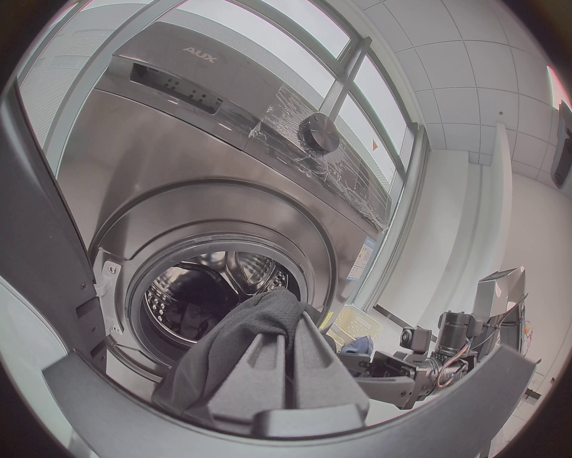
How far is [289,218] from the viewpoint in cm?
22.5

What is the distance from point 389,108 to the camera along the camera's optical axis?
141.2 cm

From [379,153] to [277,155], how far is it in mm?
1889

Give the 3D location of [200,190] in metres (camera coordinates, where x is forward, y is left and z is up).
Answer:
(0.158, 0.096, 0.042)

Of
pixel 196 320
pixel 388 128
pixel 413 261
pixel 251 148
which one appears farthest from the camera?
pixel 413 261

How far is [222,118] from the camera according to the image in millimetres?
137

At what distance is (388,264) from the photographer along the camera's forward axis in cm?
178.8

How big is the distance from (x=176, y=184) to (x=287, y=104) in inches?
6.44

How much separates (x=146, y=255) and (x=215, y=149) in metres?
0.147

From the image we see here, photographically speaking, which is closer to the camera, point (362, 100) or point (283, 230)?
point (283, 230)

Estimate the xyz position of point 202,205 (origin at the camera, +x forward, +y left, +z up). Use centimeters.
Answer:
(16.5, 9.6, 2.5)

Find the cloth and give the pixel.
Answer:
(238, 334)

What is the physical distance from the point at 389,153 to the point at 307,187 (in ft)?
6.771

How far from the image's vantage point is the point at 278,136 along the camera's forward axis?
167 millimetres

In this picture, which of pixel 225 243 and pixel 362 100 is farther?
pixel 362 100

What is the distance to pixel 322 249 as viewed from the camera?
0.897 feet

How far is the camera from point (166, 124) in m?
0.114

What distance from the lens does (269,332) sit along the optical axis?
0.068 metres
